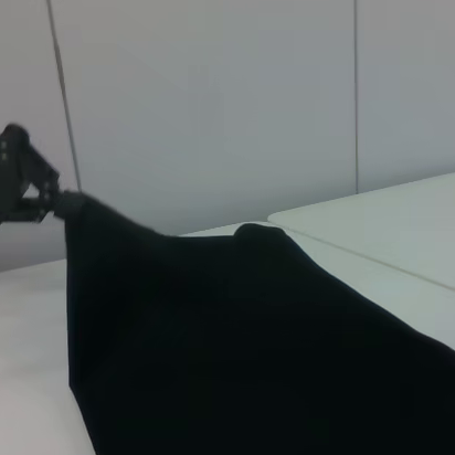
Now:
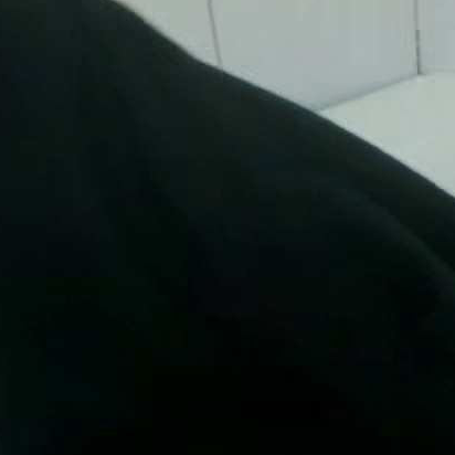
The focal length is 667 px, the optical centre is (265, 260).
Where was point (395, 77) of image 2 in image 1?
out of view
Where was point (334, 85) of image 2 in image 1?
out of view
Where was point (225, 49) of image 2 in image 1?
[364, 102]
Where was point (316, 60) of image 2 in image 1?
[452, 121]
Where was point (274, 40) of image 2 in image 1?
[413, 98]
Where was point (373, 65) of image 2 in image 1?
out of view
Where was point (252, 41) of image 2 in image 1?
[391, 97]
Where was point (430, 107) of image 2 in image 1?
out of view
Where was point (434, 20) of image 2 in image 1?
out of view
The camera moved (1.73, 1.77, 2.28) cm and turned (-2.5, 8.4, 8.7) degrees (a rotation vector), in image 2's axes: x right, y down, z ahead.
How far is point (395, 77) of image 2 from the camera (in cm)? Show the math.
Match in image 1: out of view, so can't triangulate
Estimated depth ~ 114.3 cm
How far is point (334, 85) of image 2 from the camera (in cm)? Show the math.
Match in image 1: out of view, so can't triangulate
Estimated depth ~ 105.9 cm
